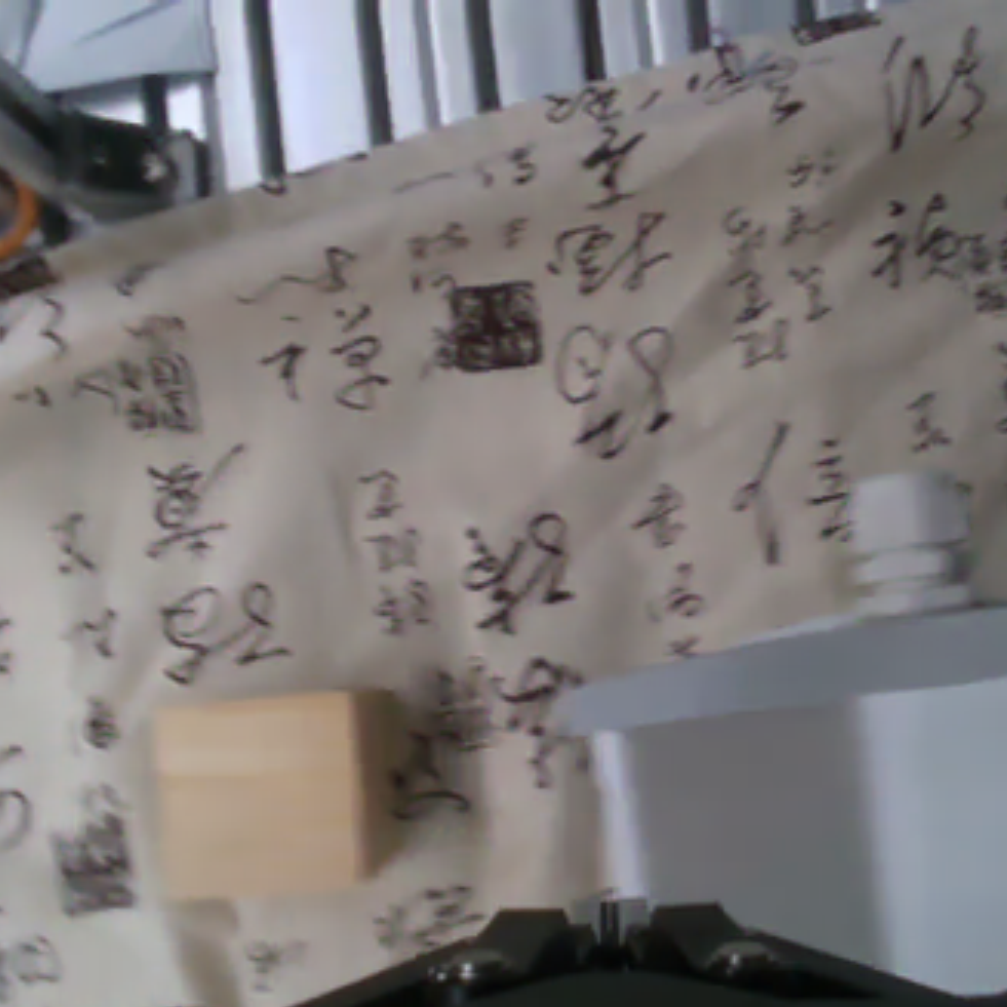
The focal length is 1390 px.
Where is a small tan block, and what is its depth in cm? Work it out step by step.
Pixel: (272, 765)
Opposite edges: (275, 699), (286, 890)
Apparent size = √((286 − 275)² + (890 − 699)²) = 191 px
Physical size ≈ 5.8 cm
Depth = focal length × physical size / apparent size = 1390 × 5.8 / 191 = 42.2 cm
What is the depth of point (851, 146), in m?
0.459
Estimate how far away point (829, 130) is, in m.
0.454
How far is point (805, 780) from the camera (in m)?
0.375
